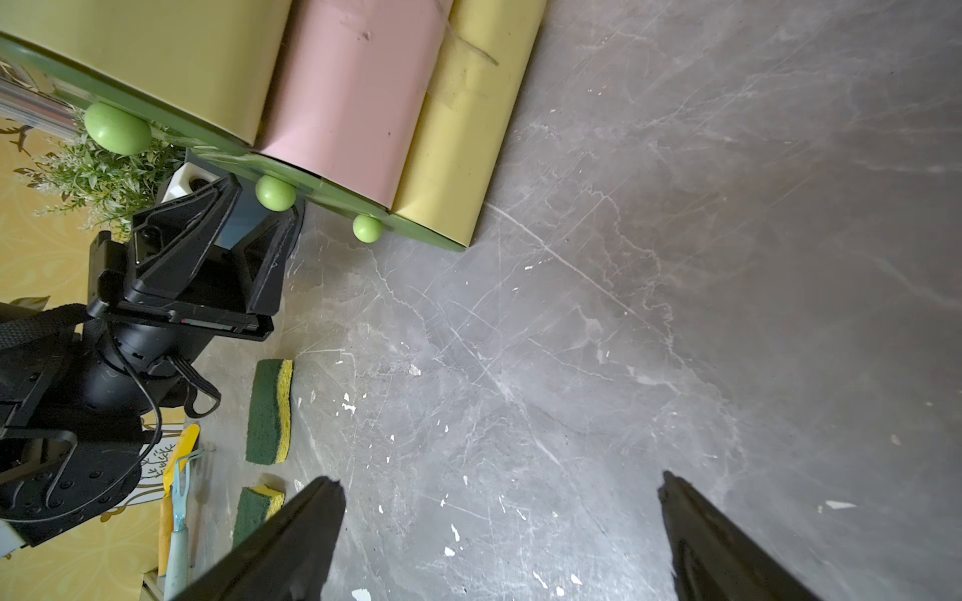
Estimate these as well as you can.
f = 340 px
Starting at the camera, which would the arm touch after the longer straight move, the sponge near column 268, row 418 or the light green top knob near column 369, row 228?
the sponge
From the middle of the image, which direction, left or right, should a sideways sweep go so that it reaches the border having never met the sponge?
right
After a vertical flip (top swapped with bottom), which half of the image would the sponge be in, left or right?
left
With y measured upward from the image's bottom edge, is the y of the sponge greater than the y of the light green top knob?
no
